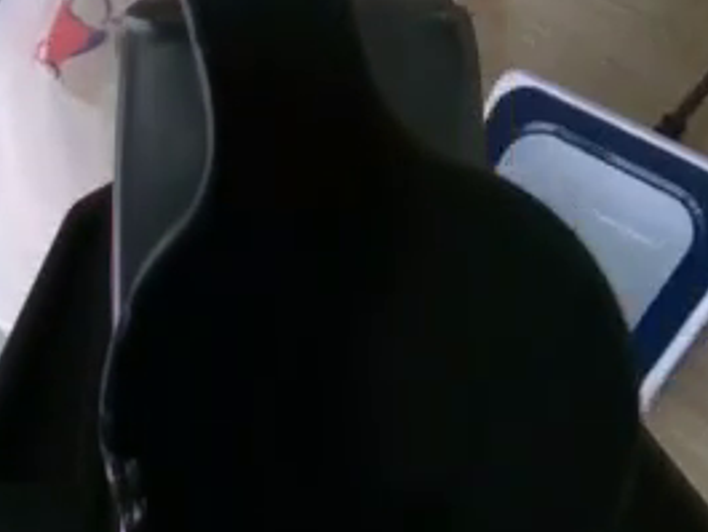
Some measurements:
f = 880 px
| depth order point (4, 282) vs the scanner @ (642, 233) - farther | Point (4, 282) |
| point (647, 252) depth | 0.286 m |
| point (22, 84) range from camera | 0.371 m |
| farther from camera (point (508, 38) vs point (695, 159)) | Point (508, 38) |
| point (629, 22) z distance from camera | 0.356 m |
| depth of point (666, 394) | 0.338 m |
